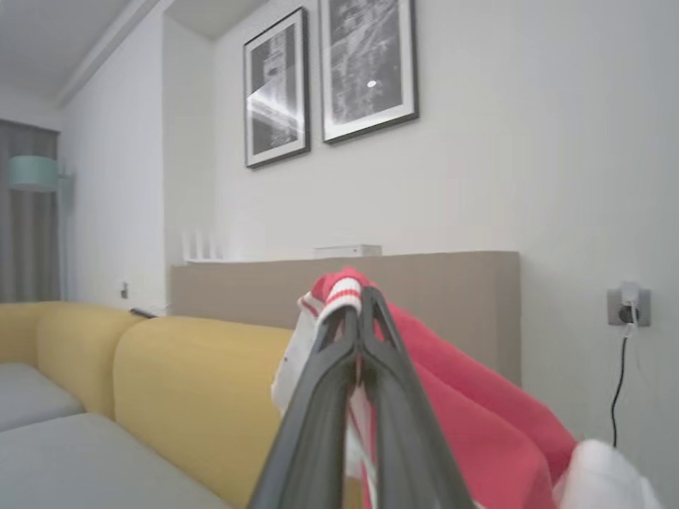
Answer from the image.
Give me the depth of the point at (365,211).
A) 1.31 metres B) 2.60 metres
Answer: A
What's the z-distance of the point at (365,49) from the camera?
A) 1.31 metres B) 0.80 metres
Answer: A
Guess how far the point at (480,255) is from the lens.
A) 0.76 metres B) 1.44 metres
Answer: A
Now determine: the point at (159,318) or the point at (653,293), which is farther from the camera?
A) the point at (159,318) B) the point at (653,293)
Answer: A
